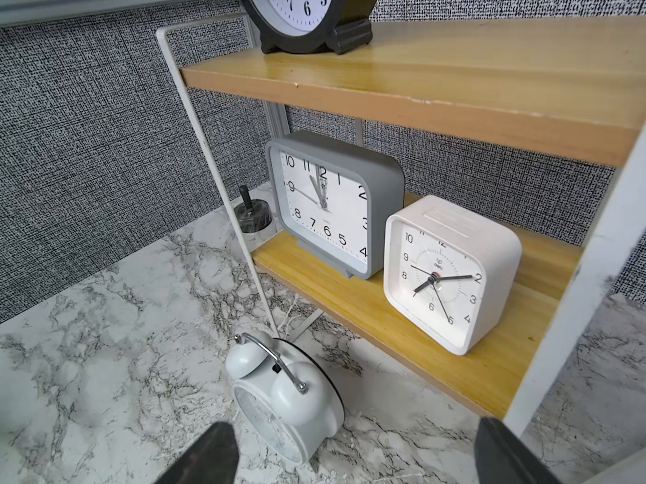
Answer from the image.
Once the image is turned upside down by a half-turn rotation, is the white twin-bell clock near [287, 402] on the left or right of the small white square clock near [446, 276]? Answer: right
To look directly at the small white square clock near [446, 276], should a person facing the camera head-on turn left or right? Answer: left
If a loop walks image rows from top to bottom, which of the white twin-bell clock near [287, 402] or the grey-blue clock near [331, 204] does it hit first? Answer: the grey-blue clock
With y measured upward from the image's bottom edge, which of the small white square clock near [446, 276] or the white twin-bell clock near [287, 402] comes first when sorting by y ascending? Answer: the white twin-bell clock
